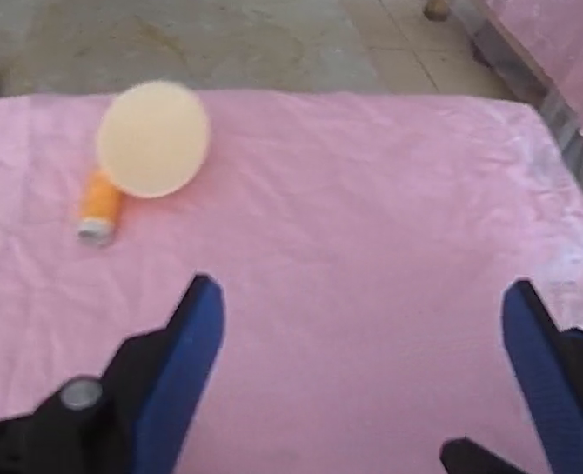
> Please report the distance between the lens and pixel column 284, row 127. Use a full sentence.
The camera sees pixel column 284, row 127 at a depth of 13.5 inches.
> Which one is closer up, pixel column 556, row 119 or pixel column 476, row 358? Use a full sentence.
Checking pixel column 556, row 119 against pixel column 476, row 358, the one with less depth is pixel column 476, row 358.
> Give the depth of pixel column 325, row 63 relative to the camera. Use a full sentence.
In camera coordinates, pixel column 325, row 63 has a depth of 68.0 inches.
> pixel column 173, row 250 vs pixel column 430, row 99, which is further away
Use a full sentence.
Of pixel column 173, row 250 and pixel column 430, row 99, the one farther from the camera is pixel column 430, row 99.
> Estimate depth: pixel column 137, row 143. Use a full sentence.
From the lens, pixel column 137, row 143 is about 11.2 inches away.
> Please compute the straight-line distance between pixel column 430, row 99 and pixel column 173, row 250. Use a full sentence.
The distance separating pixel column 430, row 99 and pixel column 173, row 250 is roughly 8.9 inches.
